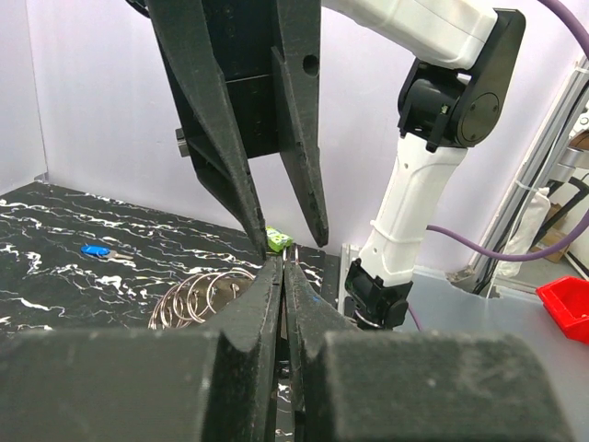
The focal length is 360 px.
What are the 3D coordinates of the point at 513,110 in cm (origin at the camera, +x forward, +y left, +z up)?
(65.3, -41.4, 20.7)

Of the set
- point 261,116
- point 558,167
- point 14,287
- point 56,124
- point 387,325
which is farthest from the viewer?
point 56,124

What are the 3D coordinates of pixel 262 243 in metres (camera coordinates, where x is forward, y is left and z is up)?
(0.161, 0.011, -0.009)

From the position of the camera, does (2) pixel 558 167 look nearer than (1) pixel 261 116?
No

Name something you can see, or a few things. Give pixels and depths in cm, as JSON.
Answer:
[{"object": "blue key", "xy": [92, 249], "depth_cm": 65.7}]

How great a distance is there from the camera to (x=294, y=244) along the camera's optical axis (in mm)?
806

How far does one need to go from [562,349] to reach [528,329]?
5.9cm

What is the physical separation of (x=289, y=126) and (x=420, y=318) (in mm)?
594

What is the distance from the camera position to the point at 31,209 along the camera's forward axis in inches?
28.97

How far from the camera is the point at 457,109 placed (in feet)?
1.17

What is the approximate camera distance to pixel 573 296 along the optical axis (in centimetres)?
75.4

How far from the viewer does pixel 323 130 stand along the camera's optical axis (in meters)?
0.73

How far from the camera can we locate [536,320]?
72.0 centimetres

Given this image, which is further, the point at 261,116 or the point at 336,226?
the point at 336,226

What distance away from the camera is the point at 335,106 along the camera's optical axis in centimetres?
70.3

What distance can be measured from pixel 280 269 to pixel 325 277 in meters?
0.62

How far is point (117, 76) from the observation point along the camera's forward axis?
74.7 centimetres

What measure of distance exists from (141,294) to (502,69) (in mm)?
569
